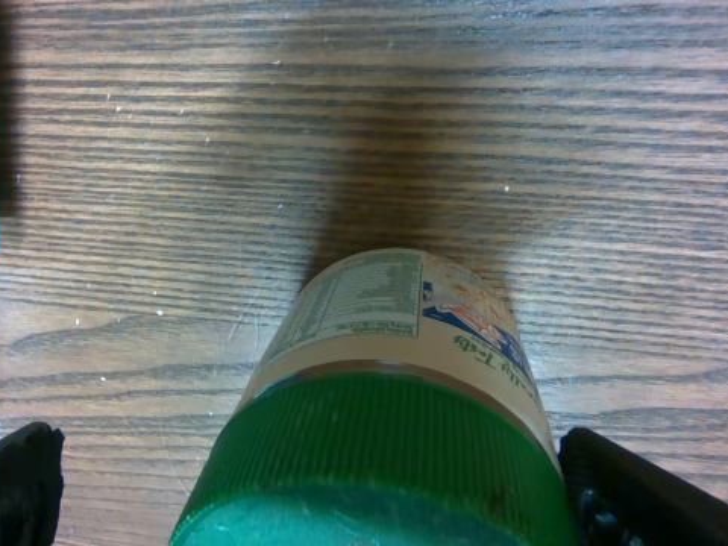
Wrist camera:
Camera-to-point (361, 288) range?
108 mm
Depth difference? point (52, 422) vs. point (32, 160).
42 mm
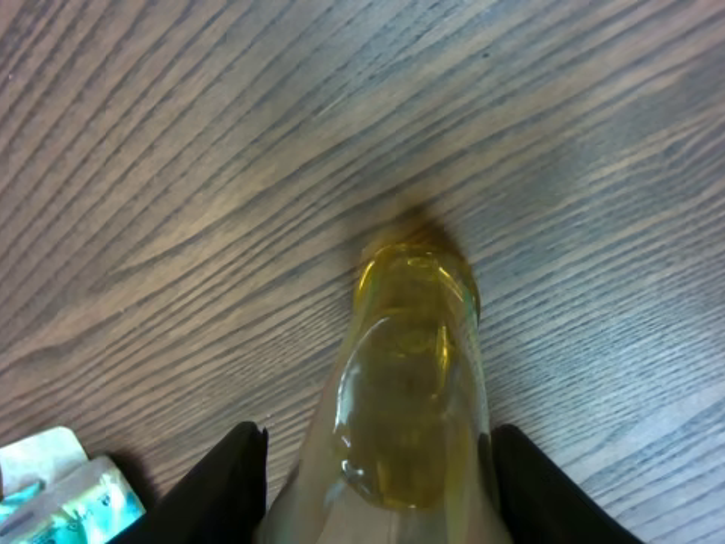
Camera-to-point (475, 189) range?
170 mm
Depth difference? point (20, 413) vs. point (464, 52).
83 mm
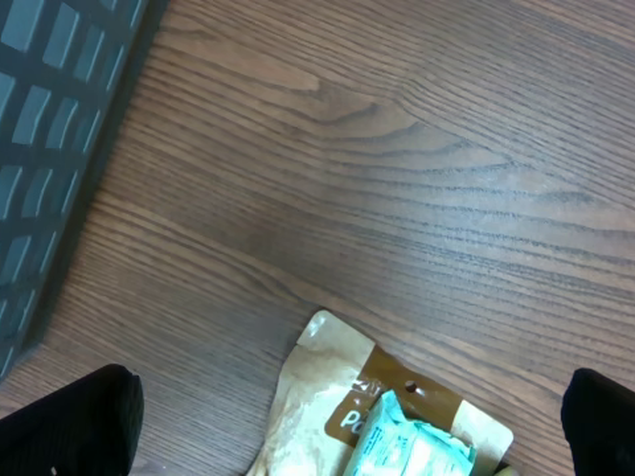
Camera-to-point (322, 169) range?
277 mm
